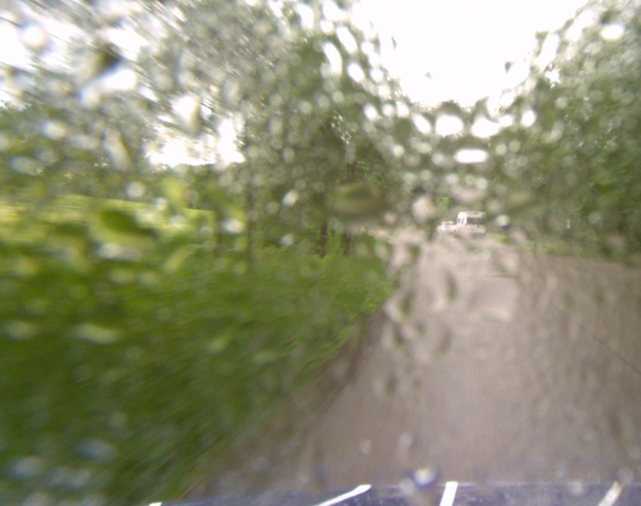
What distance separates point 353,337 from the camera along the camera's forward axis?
9.22m

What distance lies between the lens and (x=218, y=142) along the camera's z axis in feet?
33.4

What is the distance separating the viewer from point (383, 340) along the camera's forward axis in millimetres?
7932

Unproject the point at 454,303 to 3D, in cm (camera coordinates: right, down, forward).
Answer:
(297, 111, 1057)

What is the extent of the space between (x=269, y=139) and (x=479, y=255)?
449 inches

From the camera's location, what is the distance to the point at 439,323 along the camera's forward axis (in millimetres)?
8501

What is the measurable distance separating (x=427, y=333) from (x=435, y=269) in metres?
9.90

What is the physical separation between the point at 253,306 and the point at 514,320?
429 cm

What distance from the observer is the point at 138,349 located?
5.90 meters

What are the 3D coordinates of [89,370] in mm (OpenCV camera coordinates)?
(-1678, 902, 4477)

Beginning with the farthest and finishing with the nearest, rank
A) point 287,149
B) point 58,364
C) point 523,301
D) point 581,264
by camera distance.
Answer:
point 581,264 > point 287,149 > point 523,301 > point 58,364

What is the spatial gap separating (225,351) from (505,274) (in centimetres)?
1128

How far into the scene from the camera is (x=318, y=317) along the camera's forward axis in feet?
30.6

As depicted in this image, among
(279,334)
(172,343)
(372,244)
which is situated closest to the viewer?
(172,343)

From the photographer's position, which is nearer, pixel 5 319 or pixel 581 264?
pixel 5 319

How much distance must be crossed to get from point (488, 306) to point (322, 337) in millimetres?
3609

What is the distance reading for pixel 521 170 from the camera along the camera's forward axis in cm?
2421

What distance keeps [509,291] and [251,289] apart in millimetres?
6515

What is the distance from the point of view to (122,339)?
5478mm

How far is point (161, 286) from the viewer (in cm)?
920

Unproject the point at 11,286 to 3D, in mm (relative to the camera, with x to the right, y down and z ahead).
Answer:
(-3944, 433, 8057)

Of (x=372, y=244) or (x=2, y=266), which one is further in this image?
(x=372, y=244)
